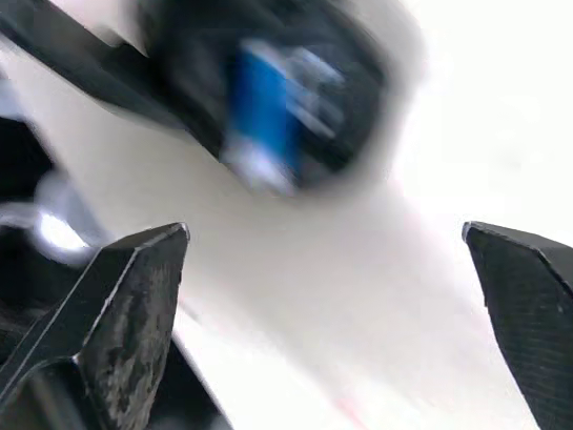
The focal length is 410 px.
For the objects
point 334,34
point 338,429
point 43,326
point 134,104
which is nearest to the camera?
point 43,326

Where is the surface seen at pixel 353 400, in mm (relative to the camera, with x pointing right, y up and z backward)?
(25, -68, -152)

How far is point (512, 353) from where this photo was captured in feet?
0.27

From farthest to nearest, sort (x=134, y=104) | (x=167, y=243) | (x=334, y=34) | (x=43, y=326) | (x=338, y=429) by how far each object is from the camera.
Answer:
(x=338, y=429)
(x=134, y=104)
(x=334, y=34)
(x=167, y=243)
(x=43, y=326)

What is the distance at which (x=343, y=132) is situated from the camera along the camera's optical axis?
116 mm

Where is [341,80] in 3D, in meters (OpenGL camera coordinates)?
(0.015, 0.036, -0.111)

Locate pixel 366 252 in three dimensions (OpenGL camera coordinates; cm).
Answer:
(2.7, -1.3, -14.2)

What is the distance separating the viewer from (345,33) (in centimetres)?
11.1

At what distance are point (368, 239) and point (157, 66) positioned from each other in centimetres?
9.0

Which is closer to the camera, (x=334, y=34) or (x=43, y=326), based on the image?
(x=43, y=326)

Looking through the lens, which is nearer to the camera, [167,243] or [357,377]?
[167,243]

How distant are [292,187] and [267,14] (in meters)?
0.05

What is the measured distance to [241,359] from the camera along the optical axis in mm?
167

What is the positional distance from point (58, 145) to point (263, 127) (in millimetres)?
117

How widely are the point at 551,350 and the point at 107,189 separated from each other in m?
0.17

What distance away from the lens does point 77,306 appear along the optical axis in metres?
0.06

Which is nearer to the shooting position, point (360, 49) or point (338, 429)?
point (360, 49)

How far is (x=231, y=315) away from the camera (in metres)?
0.17

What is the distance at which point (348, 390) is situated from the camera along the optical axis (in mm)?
152

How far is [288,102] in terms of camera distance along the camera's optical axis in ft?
0.37

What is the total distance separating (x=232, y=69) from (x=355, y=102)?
0.04 metres

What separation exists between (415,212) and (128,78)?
0.332 ft

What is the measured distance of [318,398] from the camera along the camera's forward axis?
0.517ft
